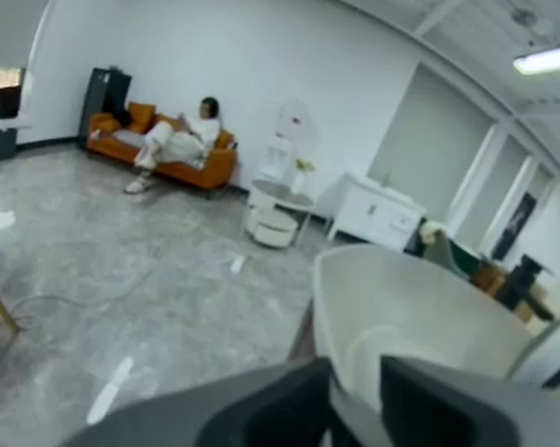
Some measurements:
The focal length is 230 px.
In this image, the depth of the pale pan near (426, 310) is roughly 26.0 centimetres.
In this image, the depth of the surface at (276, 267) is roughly 170.7 centimetres.
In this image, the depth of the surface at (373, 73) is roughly 232.4 centimetres.
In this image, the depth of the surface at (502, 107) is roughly 206.8 centimetres.
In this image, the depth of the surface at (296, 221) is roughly 230.6 centimetres.
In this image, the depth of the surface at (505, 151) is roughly 228.5 centimetres.
